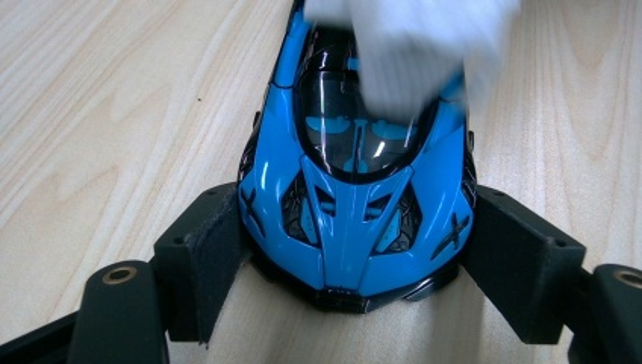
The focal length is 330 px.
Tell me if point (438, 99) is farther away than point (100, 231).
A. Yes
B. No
B
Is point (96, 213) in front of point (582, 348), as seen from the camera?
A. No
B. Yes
A
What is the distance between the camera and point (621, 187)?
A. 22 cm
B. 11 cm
B
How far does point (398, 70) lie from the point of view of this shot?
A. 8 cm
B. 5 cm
A
